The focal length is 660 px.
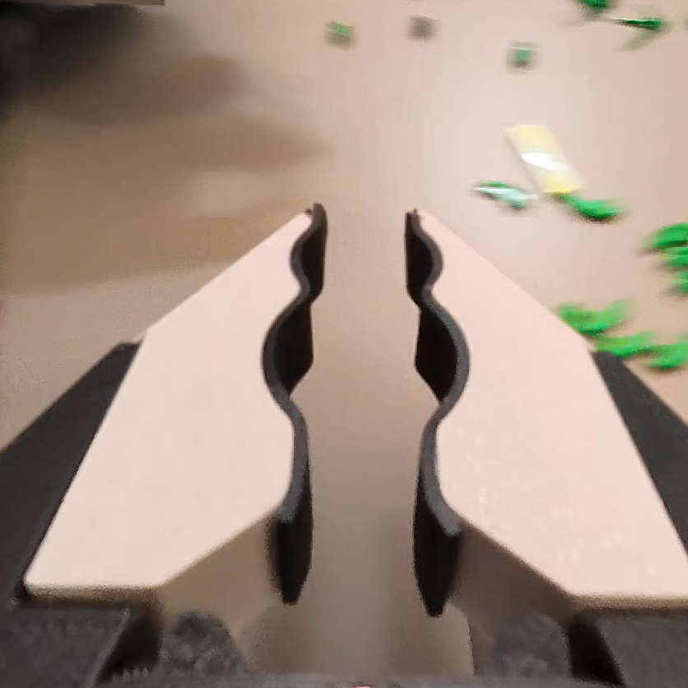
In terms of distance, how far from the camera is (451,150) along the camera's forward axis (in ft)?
0.771

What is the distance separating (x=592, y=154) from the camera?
0.739 ft

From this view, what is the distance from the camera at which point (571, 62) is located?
24.4 cm

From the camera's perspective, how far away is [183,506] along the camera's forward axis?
0.244 feet

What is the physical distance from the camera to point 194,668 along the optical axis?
0.061 meters

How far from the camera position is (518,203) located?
0.220 meters

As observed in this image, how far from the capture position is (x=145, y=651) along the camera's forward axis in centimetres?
6.7
